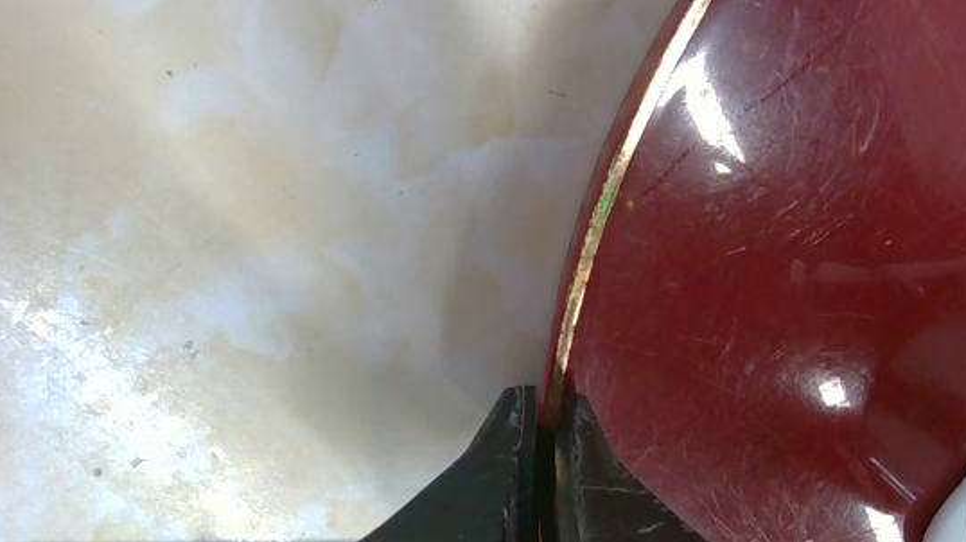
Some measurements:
Query: Is the round plate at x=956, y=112 on the left or right of the gripper as seen in the photo?
Result: Right.
Query: What's the along-axis gap between the gripper tips and the round plate (metres)?
Result: About 0.043 m.
